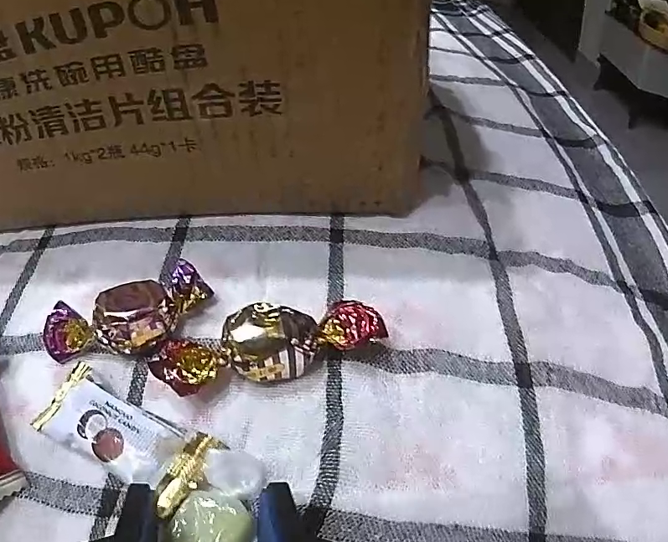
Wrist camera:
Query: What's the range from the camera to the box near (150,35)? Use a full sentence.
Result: Along the camera's viewing axis, the box near (150,35) is 14.1 centimeters out.
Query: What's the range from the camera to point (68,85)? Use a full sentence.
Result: Along the camera's viewing axis, point (68,85) is 15.0 centimeters out.
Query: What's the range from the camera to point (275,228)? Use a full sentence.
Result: Along the camera's viewing axis, point (275,228) is 19.8 centimeters out.
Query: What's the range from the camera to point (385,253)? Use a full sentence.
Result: Along the camera's viewing axis, point (385,253) is 18.9 centimeters out.
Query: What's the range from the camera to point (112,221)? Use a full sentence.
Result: Along the camera's viewing axis, point (112,221) is 20.1 centimeters out.
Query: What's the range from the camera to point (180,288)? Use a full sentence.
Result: Along the camera's viewing axis, point (180,288) is 15.7 centimeters out.
